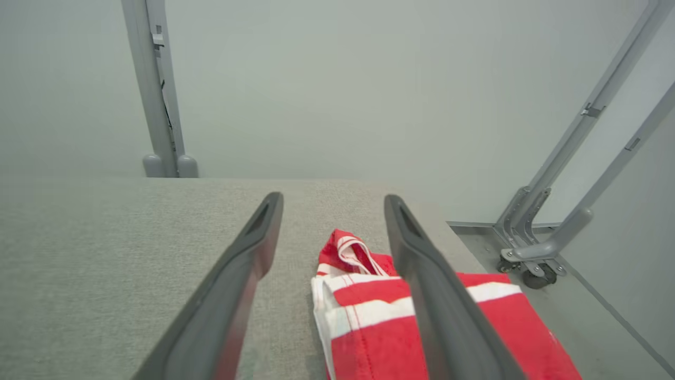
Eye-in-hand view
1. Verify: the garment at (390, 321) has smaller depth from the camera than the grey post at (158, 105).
Yep.
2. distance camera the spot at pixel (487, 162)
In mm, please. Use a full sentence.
The depth of the spot at pixel (487, 162) is 735 millimeters.
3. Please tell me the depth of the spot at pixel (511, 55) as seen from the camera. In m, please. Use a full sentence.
The spot at pixel (511, 55) is at a depth of 0.571 meters.
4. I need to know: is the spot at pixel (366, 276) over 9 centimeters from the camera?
Yep.
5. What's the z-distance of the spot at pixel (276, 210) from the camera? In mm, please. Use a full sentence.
The z-distance from the camera to the spot at pixel (276, 210) is 95 millimeters.
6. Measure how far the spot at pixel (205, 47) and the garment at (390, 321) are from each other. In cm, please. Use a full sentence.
The 3D distance between the spot at pixel (205, 47) and the garment at (390, 321) comes to 54.6 centimeters.
